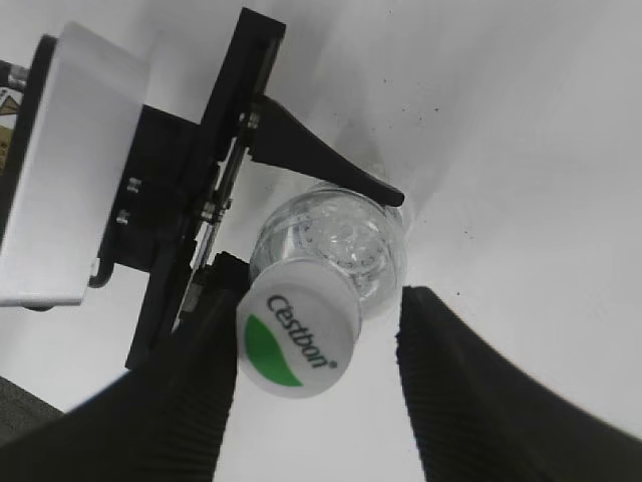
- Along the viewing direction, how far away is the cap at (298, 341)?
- Estimated at 0.114 metres.
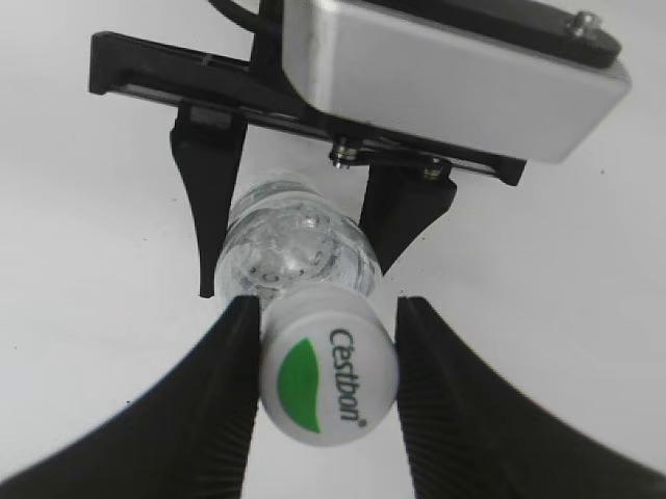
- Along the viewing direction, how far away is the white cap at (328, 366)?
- Estimated at 0.104 metres.
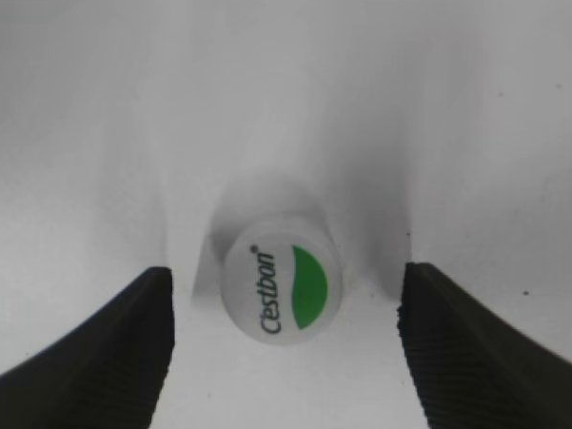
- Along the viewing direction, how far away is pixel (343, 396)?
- Estimated at 0.129 metres.
